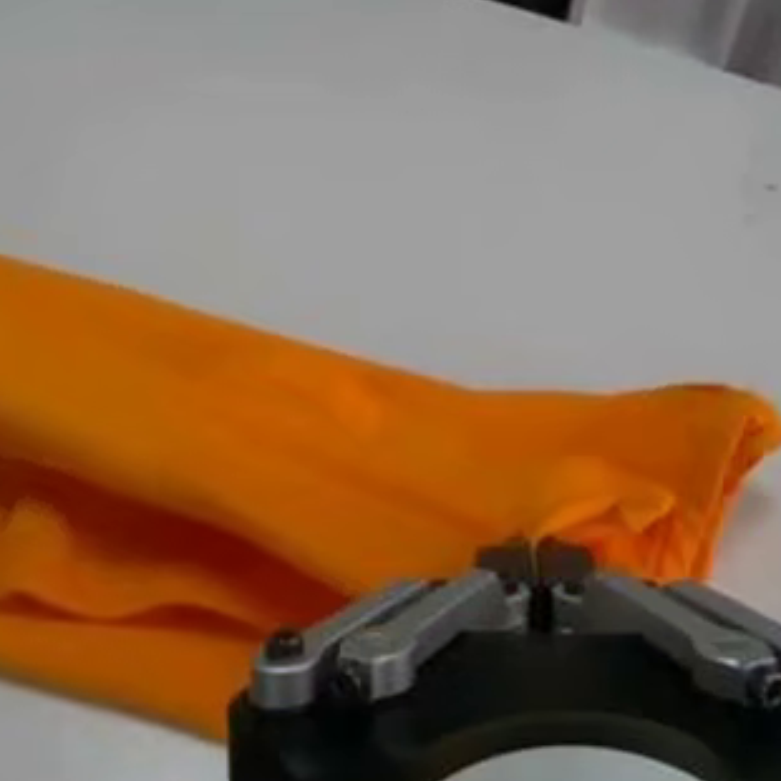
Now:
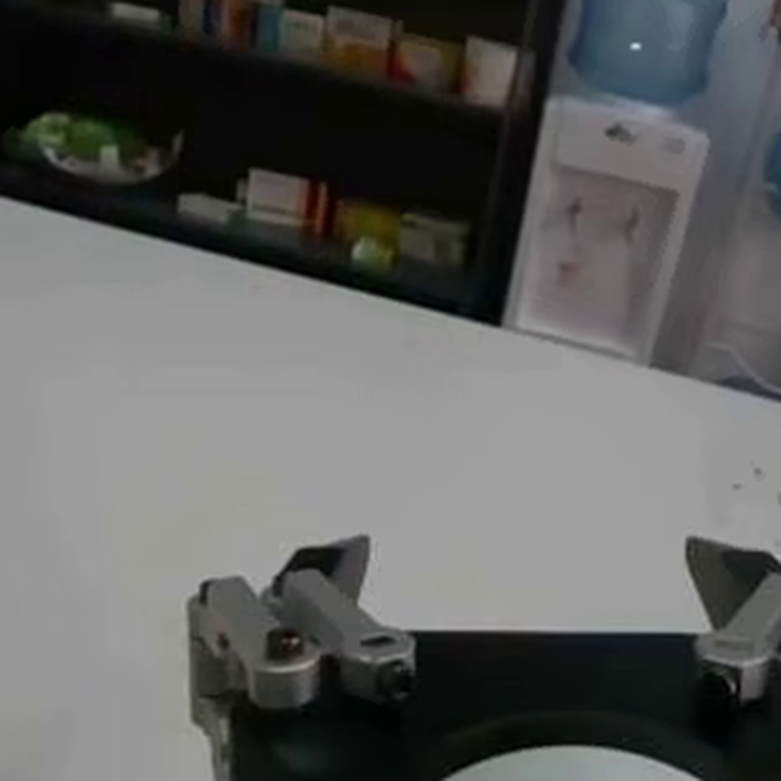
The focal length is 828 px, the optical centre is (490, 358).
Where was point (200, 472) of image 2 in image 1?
[220, 150]
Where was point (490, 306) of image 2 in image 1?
[555, 3]
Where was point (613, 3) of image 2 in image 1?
out of view
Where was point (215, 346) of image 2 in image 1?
[238, 25]
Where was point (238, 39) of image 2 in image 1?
out of view
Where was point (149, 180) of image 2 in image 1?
out of view
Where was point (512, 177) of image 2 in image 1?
out of view
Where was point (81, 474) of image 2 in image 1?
[104, 148]
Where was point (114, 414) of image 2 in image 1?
[135, 91]
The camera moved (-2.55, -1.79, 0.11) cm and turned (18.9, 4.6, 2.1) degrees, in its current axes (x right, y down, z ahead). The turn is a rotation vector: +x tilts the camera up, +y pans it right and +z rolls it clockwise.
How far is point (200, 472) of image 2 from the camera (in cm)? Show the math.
In image 1: (220, 150)
Lens distortion: small
With the camera's turn undone = (220, 150) rotated by (-18.9, -4.6, -2.1) degrees = (149, 437)
Parallax in x = 149 - 200 = -51 px
Pixels from centre = 149 - 490 = -341 px
Depth = (focal length * move right - pixels from centre * move ahead) / parallax = (828 * (-2.55) - (-341) * 0.11) / (-51) = (-2111.4 - (-37.51)) / (-51) = -2073.89 / (-51) = 40.7 cm
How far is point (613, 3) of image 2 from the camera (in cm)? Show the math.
In image 1: out of view, so can't triangulate
Estimated depth: about 147.9 cm
